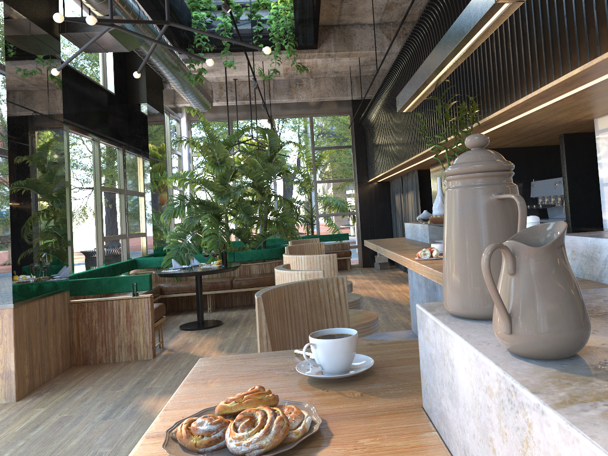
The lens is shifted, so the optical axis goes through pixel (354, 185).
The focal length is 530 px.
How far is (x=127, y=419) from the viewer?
3.68 metres

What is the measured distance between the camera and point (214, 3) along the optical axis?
8653 mm

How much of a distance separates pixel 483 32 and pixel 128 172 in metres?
6.82

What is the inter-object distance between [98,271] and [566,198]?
5652 millimetres

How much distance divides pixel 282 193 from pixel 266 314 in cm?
1122

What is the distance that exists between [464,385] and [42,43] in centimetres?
565

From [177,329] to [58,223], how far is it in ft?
7.27

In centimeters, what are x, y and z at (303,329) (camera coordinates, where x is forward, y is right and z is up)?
(176, -17, -48)

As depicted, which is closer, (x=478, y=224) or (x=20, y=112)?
(x=478, y=224)

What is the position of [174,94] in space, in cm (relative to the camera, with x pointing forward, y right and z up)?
(1173, -399, 204)

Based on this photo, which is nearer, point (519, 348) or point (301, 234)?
point (519, 348)

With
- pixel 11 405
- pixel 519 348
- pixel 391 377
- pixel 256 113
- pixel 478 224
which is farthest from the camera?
pixel 256 113

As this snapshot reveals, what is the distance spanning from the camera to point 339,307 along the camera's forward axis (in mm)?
1842

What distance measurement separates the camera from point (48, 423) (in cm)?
370

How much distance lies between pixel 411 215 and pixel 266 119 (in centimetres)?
466

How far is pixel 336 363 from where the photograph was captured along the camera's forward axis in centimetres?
92

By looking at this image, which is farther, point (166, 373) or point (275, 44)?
point (275, 44)

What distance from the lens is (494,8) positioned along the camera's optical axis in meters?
2.63

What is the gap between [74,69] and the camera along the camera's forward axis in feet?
20.9

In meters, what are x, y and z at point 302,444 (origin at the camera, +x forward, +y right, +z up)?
(0.67, -0.07, -0.33)

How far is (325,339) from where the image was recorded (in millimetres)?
967

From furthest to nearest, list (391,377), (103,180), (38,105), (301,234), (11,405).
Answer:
1. (301,234)
2. (103,180)
3. (38,105)
4. (11,405)
5. (391,377)

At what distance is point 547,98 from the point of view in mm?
3606
